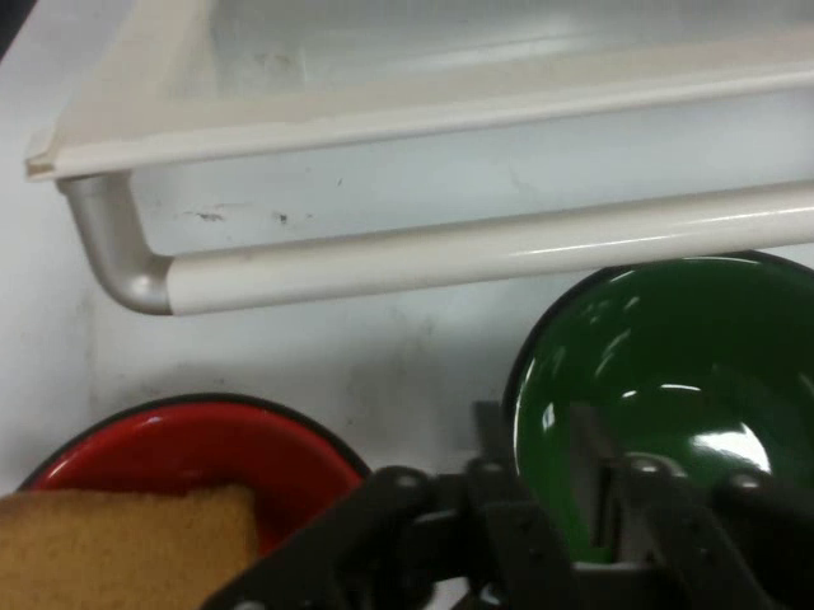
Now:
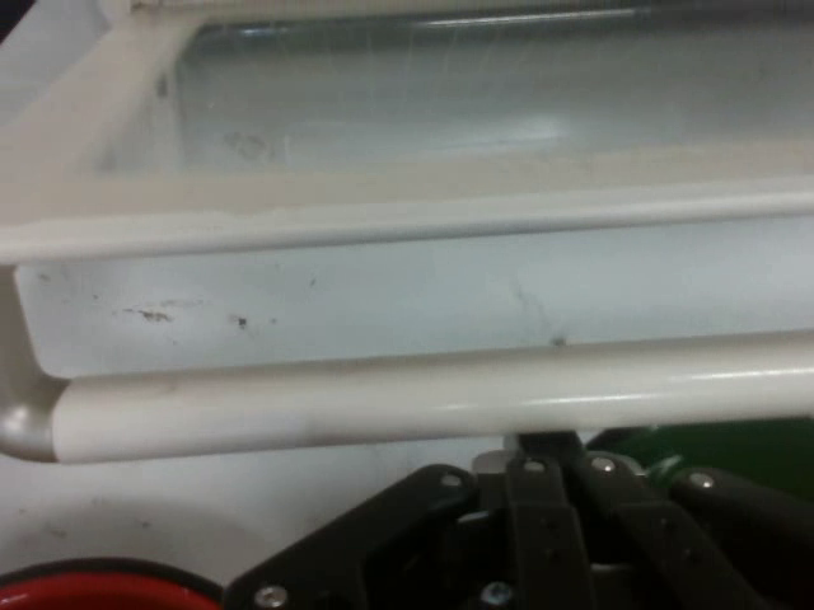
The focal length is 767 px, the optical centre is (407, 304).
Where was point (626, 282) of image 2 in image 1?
[605, 166]
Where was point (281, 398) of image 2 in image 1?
[329, 261]
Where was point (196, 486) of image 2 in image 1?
[259, 349]
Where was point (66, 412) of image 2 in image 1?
[175, 278]
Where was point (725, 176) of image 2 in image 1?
[649, 73]
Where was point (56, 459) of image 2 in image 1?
[172, 313]
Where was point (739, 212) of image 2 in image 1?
[659, 101]
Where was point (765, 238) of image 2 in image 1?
[726, 119]
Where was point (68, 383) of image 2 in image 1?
[172, 258]
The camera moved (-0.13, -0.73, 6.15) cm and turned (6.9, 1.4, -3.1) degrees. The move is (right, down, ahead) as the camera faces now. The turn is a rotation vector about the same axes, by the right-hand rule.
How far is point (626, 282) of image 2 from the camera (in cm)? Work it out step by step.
Same point in image 1: (605, 166)
Lens distortion: small
Corrected for the turn = (605, 166) rotated by (-6.9, -1.4, 3.1) degrees = (587, 270)
Disparity in x = 587 - 626 = -39 px
Pixels from centre = 587 - 407 = 180 px
Depth = (focal length * move right - pixels from centre * move ahead) / disparity = (767 * (-0.13) - 180 * 6.15) / (-39) = (-99.71 - 1107) / (-39) = -1206.71 / (-39) = 30.9 cm
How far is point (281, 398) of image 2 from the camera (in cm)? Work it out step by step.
Same point in image 1: (329, 261)
Lens distortion: small
Corrected for the turn = (329, 261) rotated by (-6.9, -1.4, 3.1) degrees = (310, 349)
Disparity in y = 349 - 398 = -49 px
Pixels from centre = 349 - 304 = 45 px
Depth = (focal length * move down - pixels from centre * move ahead) / disparity = (767 * (-0.73) - 45 * 6.15) / (-49) = (-559.91 - 276.75) / (-49) = -836.66 / (-49) = 17.1 cm
